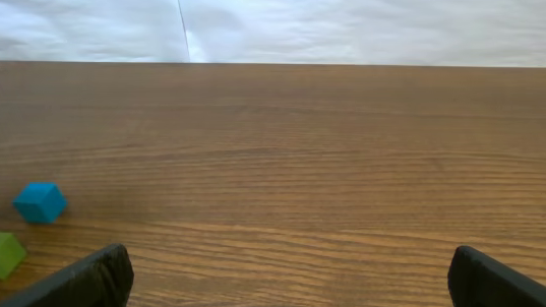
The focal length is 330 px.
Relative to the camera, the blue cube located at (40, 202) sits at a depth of 12 inches.
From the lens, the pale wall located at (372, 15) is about 21 inches away.
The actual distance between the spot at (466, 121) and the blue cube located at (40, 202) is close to 19 inches.
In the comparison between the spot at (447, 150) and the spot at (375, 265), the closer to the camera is the spot at (375, 265).
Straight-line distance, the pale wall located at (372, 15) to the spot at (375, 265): 17 inches.
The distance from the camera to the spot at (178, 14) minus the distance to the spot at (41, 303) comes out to 20 inches.
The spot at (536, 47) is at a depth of 21 inches.
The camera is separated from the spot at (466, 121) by 17 inches.
